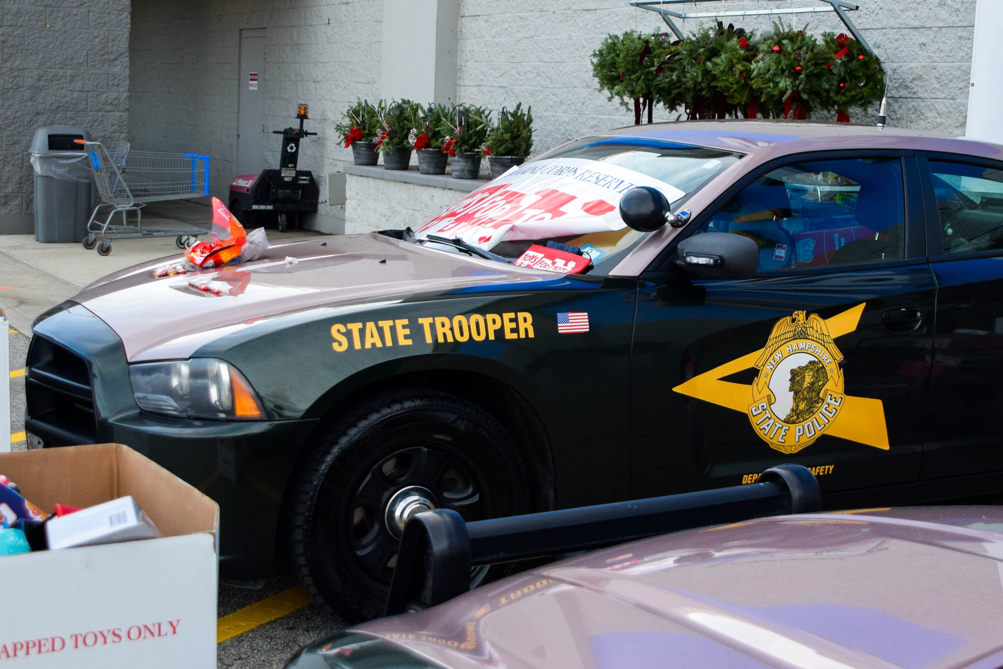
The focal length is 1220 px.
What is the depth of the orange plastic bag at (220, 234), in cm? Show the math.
Edge pixels: (223, 203), (193, 265)
Physical size ≈ 24.1 cm
Apparent size = √((223 − 193)² + (265 − 203)²) = 69 px
Depth = focal length × physical size ÷ apparent size = 1220 × 24.1 ÷ 69 = 426.1 cm
